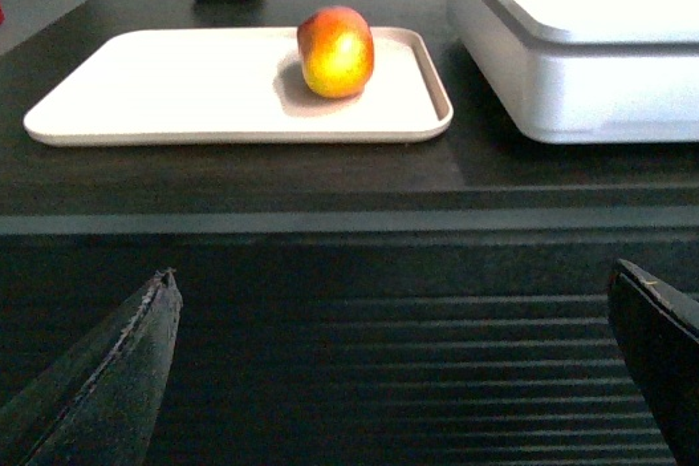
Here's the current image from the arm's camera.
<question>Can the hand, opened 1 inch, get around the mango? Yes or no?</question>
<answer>No.</answer>
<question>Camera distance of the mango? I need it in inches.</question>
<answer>15.5 inches.</answer>
